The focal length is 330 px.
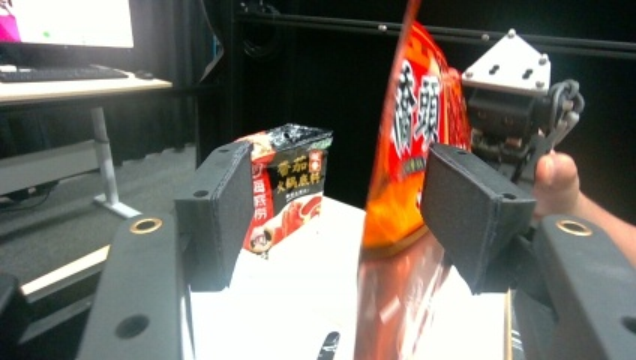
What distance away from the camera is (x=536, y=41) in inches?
36.05

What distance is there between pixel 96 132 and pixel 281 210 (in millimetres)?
1547

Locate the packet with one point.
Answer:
(420, 150)

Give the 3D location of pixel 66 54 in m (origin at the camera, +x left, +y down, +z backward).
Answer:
(1.112, -0.556, -1.435)

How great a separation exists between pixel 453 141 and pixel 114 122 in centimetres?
245.0

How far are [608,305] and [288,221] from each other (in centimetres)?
43.4

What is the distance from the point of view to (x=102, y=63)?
5.137 ft

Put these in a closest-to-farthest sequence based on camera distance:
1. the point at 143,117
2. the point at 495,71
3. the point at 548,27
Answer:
the point at 495,71 < the point at 548,27 < the point at 143,117

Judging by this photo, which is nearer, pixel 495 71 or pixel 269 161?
pixel 495 71

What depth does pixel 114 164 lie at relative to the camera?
2.24m

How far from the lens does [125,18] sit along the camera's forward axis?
1.51m

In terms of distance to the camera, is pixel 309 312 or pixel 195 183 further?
pixel 309 312

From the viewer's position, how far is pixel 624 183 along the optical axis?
3.039 feet

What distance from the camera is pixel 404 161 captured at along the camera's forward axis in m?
0.13

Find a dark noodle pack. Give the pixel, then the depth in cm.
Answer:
(290, 186), 46.2 cm

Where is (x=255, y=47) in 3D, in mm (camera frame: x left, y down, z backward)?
(271, -593, -1455)

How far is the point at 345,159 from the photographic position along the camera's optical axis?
1366mm

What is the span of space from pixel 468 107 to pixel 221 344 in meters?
0.35

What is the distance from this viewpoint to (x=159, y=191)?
6.569ft
